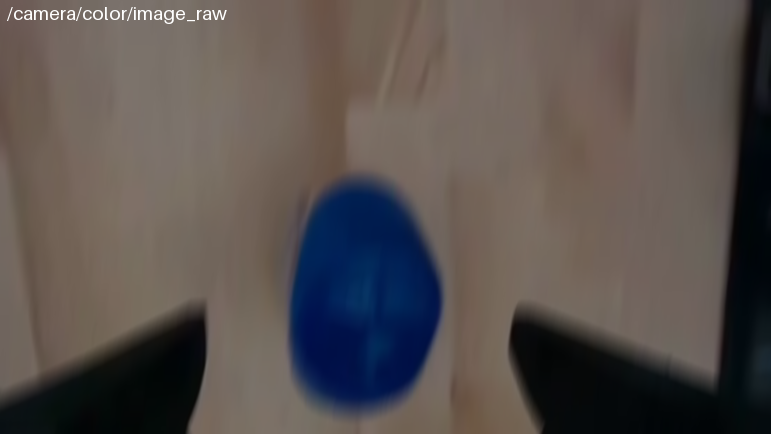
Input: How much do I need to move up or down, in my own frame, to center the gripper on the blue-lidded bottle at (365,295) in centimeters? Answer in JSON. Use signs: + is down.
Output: {"down_cm": -0.8}
